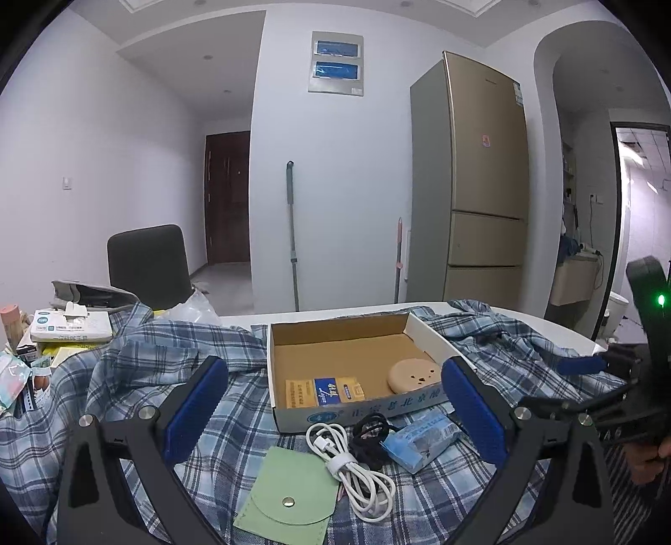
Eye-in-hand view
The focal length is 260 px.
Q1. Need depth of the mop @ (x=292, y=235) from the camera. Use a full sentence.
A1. The distance from the camera to the mop @ (x=292, y=235) is 55.7 in.

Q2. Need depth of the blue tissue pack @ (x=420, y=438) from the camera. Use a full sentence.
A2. The distance from the camera to the blue tissue pack @ (x=420, y=438) is 7.4 in.

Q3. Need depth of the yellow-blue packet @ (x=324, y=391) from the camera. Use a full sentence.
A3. The distance from the camera to the yellow-blue packet @ (x=324, y=391) is 10.8 in.

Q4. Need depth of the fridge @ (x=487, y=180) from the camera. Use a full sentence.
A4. The distance from the camera to the fridge @ (x=487, y=180) is 38.4 in.

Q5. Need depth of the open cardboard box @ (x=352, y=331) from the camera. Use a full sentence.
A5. The distance from the camera to the open cardboard box @ (x=352, y=331) is 16.5 in.

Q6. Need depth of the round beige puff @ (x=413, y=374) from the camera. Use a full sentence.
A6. The distance from the camera to the round beige puff @ (x=413, y=374) is 12.1 in.

